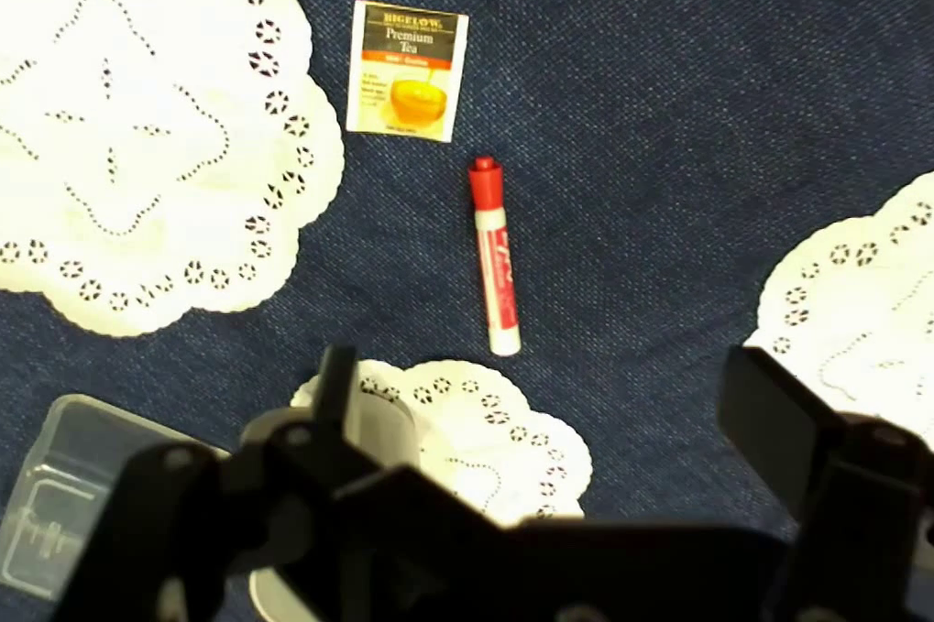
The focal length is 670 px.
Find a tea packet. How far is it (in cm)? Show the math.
Location: (406, 71)
Endpoints: (397, 135), (412, 8)
Size in the image = sqrt((412 - 397)**2 + (135 - 8)**2) = 128 px
Physical size ~ 6.2 cm
Depth = focal length * physical size / size in the image = 670 * 6.2 / 128 = 32.5 cm
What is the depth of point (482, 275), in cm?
39.3
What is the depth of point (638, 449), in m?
0.461
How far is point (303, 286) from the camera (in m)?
0.402
